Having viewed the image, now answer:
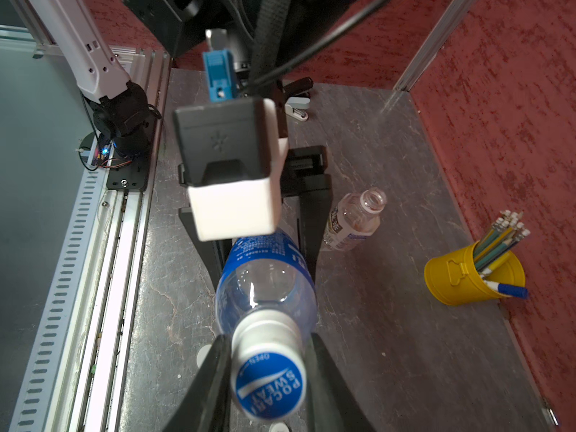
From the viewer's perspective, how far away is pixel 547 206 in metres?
0.497

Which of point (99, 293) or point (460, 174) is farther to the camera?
point (460, 174)

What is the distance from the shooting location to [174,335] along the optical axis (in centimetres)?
38.2

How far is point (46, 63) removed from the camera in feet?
1.725

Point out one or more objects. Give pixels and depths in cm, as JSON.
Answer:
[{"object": "white-labelled bottle", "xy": [351, 220], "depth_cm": 33.8}]

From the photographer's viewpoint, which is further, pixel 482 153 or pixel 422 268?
pixel 482 153

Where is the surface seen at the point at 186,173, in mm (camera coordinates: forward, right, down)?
(79, -34, -13)

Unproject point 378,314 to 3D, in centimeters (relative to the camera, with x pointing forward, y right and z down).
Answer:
(47.8, 16.7, 17.2)

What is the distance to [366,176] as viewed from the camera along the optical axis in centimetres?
61.1

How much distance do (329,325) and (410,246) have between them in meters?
0.253

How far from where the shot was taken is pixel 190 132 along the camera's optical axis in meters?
0.074

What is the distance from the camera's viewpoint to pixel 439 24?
2.202 feet

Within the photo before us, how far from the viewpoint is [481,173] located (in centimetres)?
61.1

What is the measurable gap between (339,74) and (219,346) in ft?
2.775

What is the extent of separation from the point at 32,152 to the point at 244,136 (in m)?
0.622

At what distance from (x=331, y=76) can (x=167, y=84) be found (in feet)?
1.609

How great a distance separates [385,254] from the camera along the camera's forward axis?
535 millimetres
